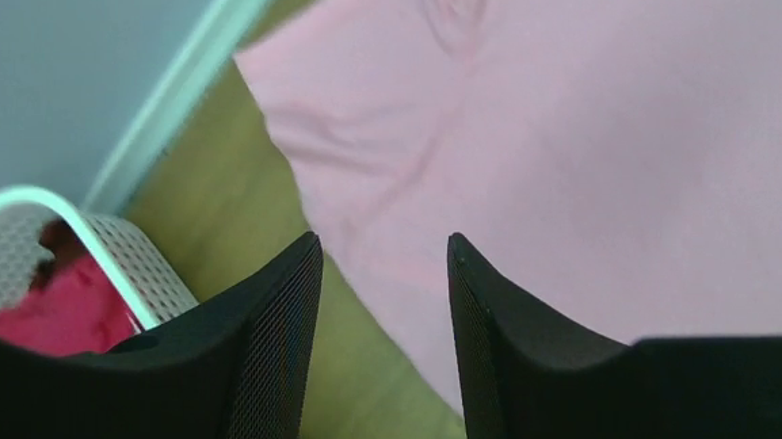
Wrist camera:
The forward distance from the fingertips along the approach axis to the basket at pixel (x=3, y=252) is 13.3 cm.
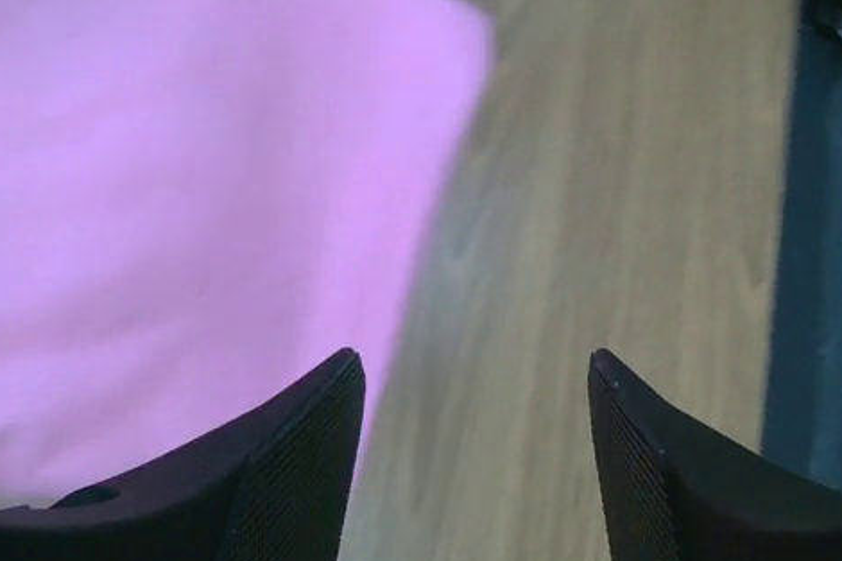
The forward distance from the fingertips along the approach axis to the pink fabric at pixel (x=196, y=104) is 11.6 cm.
